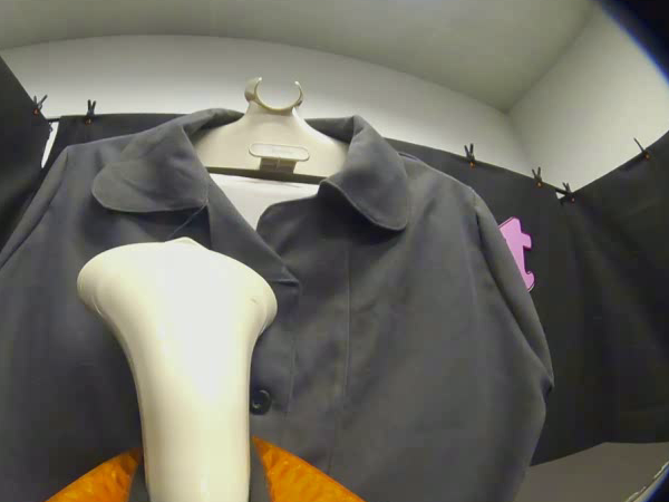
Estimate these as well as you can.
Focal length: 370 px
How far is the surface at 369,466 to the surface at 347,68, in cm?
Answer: Roughly 261.5 cm
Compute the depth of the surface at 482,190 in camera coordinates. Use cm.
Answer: Roughly 132.0 cm
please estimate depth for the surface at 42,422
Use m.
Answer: Roughly 0.138 m
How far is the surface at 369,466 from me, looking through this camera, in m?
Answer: Roughly 0.197 m
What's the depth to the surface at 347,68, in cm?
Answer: Roughly 226.8 cm
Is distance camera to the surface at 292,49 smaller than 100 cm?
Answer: No
